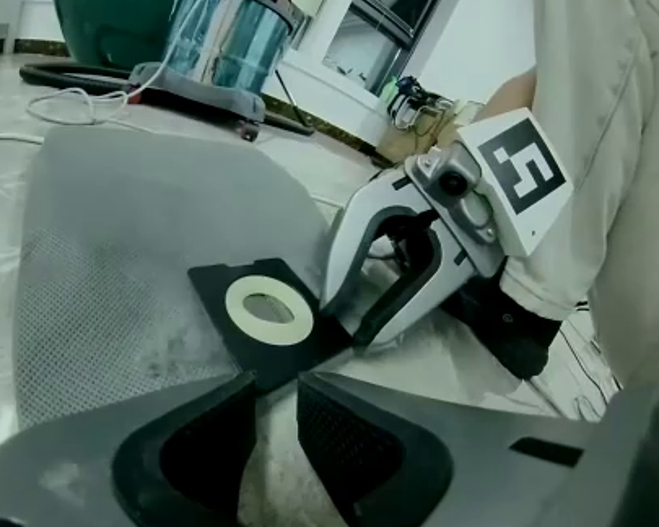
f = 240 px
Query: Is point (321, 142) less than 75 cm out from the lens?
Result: no
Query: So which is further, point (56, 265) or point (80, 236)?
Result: point (80, 236)
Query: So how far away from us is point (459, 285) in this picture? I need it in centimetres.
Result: approx. 17.4 cm
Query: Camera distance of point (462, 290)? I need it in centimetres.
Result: approx. 32.4 cm
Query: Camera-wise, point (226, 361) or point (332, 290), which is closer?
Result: point (226, 361)
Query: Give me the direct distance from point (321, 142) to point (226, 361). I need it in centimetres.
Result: approx. 122.8 cm
